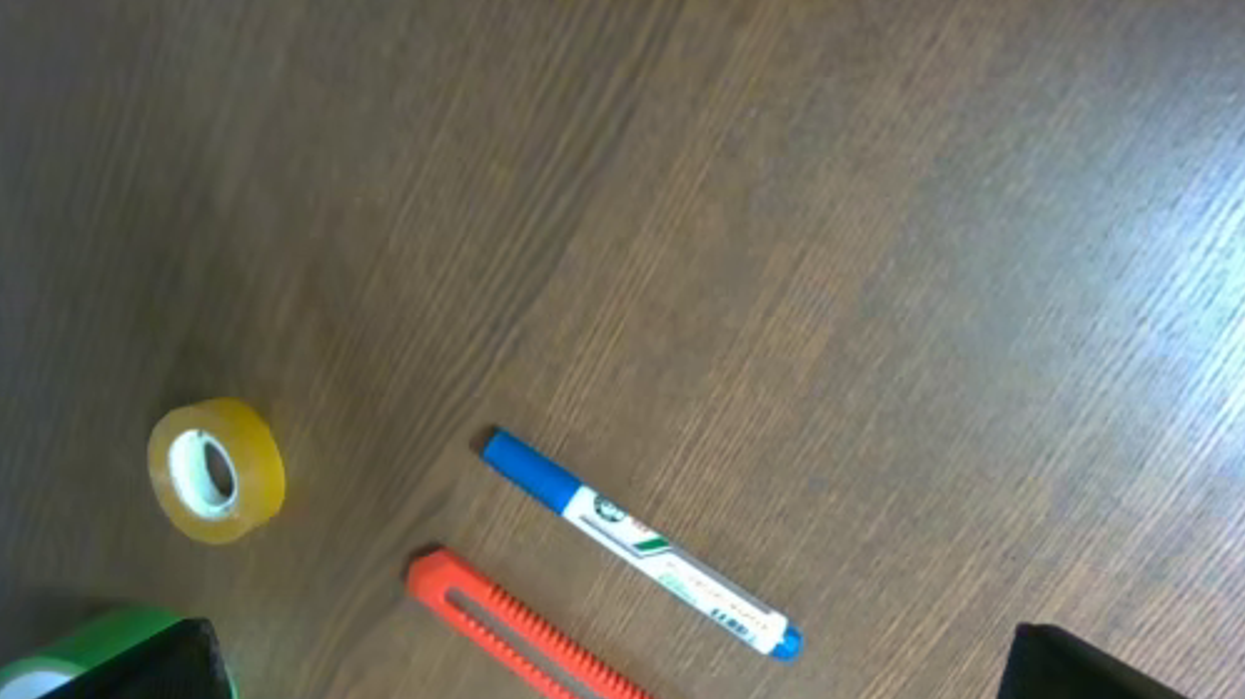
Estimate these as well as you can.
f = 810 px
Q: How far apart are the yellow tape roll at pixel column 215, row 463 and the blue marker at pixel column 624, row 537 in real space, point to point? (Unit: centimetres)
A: 18.2
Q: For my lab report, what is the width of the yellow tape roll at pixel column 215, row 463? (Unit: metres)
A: 0.054
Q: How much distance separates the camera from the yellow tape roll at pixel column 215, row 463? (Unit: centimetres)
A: 34.6
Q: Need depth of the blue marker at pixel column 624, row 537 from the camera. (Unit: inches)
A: 11.9
